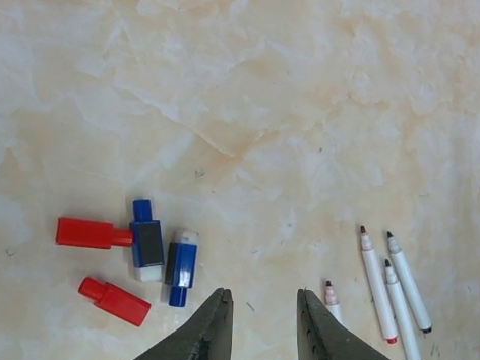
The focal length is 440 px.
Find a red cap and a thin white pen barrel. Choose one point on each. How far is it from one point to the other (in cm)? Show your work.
Red cap: pixel (80, 233), depth ≈ 20.1 cm
Thin white pen barrel: pixel (398, 258), depth ≈ 31.7 cm
Difference across the image ≈ 18.2 cm
Depth difference = 31.7 - 20.1 = 11.6 cm
Distance = √(difference across the image² + depth difference²) = √(18.2² + 11.6²) = 21.6 cm
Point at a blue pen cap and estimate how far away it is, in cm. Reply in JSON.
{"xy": [140, 203], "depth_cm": 21.9}
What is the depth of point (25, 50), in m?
0.199
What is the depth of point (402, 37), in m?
0.325
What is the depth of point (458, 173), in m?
0.361
